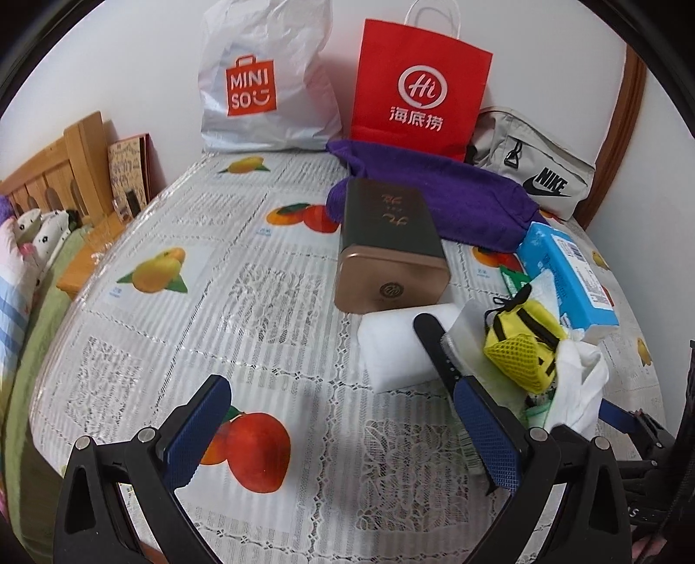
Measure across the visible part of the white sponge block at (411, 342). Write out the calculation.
True span ≈ 5.4 cm
Opposite edges: (407, 308), (416, 384)
Span in pixels = √((416 - 407)² + (384 - 308)²) = 77 px
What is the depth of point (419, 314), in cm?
18.2
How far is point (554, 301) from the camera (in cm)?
21.4
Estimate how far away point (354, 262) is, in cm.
17.7
